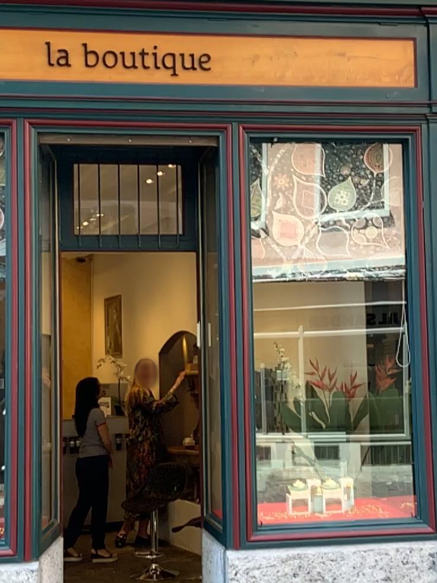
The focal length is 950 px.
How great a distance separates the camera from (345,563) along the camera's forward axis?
458 centimetres

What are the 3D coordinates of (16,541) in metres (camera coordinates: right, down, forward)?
(-0.94, 1.17, 4.49)

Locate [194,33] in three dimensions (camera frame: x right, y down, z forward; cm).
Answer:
(-12, -128, 474)

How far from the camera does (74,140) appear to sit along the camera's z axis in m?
4.74

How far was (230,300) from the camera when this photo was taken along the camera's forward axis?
185 inches

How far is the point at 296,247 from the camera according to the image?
193 inches

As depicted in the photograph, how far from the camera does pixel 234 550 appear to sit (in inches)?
183

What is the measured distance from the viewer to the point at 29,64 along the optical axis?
4.67 m

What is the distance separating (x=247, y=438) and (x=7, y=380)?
3.90 ft

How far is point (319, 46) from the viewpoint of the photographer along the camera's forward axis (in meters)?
4.82

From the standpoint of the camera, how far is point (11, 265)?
458 centimetres

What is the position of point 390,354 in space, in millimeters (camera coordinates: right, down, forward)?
(902, 328, 4950)

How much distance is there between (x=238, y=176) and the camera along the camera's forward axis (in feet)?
15.7
